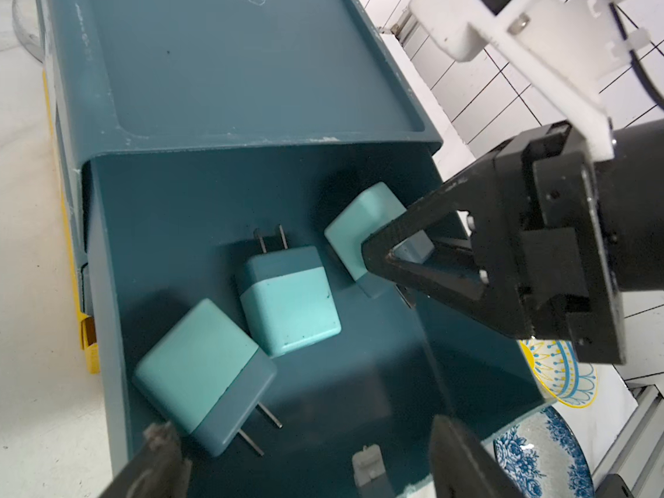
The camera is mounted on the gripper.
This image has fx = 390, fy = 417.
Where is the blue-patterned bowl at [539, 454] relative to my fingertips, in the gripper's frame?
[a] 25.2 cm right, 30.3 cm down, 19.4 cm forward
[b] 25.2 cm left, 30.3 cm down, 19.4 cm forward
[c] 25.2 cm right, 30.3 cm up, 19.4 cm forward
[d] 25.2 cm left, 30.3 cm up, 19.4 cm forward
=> [a] 25.2 cm right, 30.3 cm down, 19.4 cm forward
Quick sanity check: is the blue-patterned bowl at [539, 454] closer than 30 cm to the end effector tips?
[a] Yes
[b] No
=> [b] No
